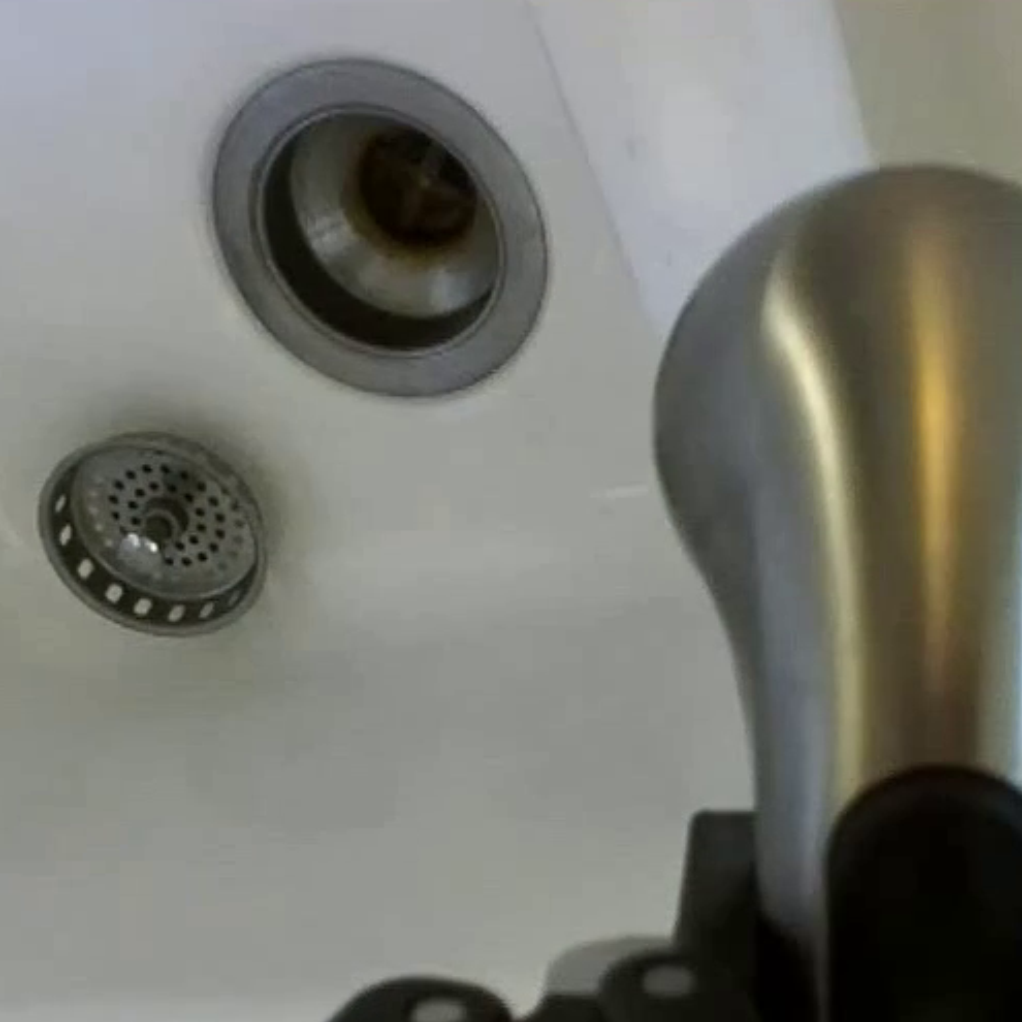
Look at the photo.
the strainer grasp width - 8.3 centimeters
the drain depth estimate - 49.7 centimeters
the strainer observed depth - 56.8 centimeters
